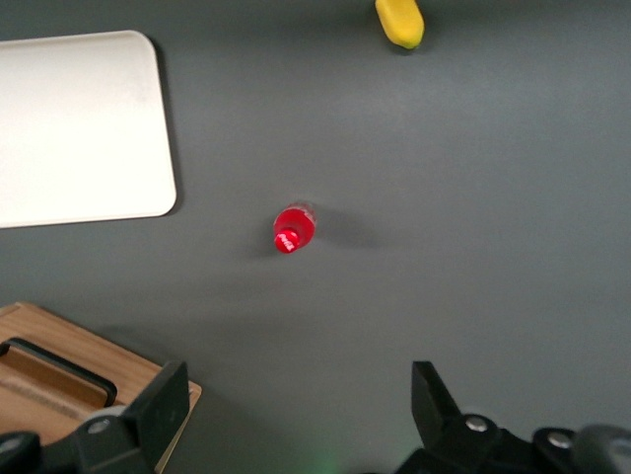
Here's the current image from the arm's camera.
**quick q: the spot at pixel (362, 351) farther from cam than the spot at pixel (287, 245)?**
yes

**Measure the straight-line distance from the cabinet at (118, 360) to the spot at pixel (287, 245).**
around 41.1 centimetres

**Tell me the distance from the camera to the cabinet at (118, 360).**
around 62.6 centimetres

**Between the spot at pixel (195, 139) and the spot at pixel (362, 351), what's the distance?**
around 43.9 centimetres

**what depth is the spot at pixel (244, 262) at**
around 62.1 centimetres

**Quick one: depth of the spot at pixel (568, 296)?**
around 62.5 centimetres

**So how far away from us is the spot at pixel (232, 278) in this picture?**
around 62.7 centimetres

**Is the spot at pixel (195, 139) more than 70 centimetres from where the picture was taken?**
no

